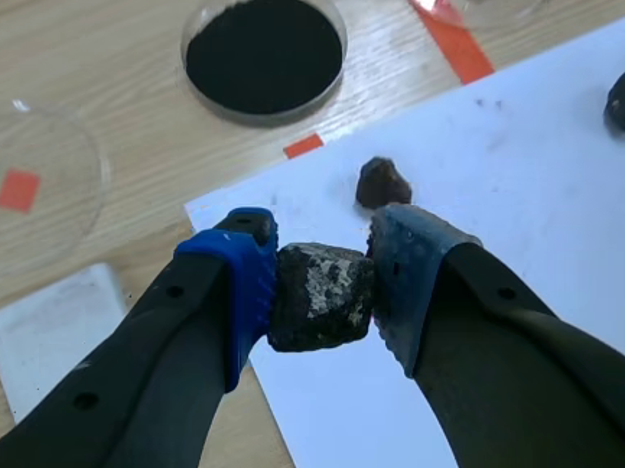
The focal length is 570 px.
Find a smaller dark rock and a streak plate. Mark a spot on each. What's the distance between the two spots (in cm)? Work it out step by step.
Smaller dark rock: pixel (381, 184), depth ≈ 26.1 cm
Streak plate: pixel (58, 332), depth ≈ 24.8 cm
Offset in the image plane ≈ 15.8 cm
Depth offset = 26.1 − 24.8 = 1.3 cm
Straight-line distance = √(offset in the image plane² + depth offset²) = √(15.8² + 1.3²) = 15.9 cm
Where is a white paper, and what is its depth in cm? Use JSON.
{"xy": [557, 184], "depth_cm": 27.6}
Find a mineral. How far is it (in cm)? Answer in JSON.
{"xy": [318, 301], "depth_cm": 12.6}
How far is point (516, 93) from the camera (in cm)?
29.2
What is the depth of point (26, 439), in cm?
7.1
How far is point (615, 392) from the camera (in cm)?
7.5
